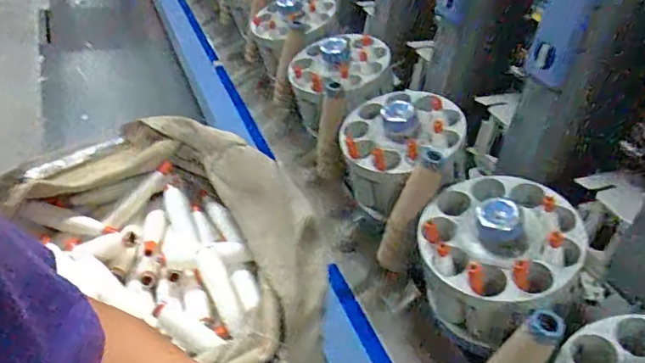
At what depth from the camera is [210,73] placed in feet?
8.318

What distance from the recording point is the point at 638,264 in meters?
0.884

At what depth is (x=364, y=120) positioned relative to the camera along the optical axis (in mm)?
1147

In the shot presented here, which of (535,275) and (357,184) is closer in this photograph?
(535,275)

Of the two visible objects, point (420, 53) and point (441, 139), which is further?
point (420, 53)

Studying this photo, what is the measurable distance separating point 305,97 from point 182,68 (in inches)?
65.82

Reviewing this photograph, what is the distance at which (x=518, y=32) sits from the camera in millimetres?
1092

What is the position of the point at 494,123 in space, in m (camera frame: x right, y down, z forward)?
(0.402, -0.136, 1.202)

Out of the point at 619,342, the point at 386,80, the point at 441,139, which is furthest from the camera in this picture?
the point at 386,80

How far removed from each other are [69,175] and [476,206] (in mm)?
711

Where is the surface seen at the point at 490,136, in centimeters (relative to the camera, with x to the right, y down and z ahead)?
(40.2, -10.8, 122.8)

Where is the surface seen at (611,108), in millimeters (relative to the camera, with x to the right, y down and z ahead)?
(540, -137, 961)

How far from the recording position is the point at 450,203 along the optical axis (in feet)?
3.008

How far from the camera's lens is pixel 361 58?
50.46 inches

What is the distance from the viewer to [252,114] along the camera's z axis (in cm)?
242.2

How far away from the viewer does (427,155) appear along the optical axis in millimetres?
916

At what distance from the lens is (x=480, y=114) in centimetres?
121.7

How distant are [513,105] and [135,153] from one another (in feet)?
2.655

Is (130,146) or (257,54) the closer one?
(130,146)

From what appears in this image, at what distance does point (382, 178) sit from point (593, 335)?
1.576ft

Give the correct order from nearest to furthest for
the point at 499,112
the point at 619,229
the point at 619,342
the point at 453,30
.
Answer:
1. the point at 619,342
2. the point at 619,229
3. the point at 499,112
4. the point at 453,30

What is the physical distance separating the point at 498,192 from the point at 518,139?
1.179 feet

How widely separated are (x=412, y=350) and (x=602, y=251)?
27.82 inches
